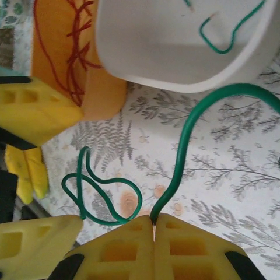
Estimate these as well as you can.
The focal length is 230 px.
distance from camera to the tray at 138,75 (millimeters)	185
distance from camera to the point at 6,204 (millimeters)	165
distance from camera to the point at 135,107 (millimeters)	280
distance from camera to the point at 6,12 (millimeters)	484
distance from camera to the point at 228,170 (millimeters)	197
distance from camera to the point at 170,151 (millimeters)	243
